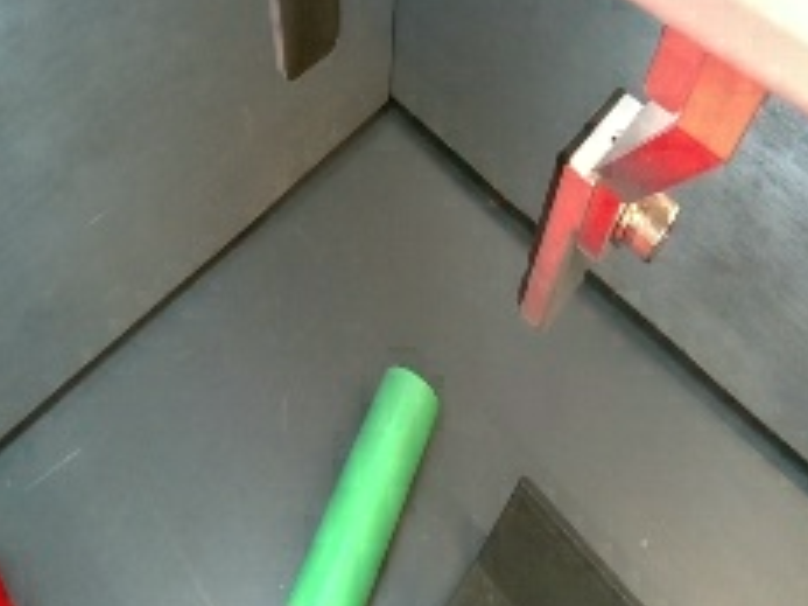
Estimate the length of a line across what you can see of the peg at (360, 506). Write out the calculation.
Real size: about 3.3 cm
Edges: (329, 495), (398, 521)
Size in the image = sqrt((398 - 329)^2 + (521 - 495)^2) = 74 px
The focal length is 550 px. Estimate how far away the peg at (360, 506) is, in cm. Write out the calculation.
Depth = focal length * real size / size in the image = 550 * 3.3 / 74 = 24.5 cm
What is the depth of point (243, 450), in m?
0.295
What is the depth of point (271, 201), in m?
0.363
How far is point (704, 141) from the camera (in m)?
0.096
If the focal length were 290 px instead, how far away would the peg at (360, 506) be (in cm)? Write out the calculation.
Depth = focal length * real size / size in the image = 290 * 3.3 / 74 = 12.9 cm
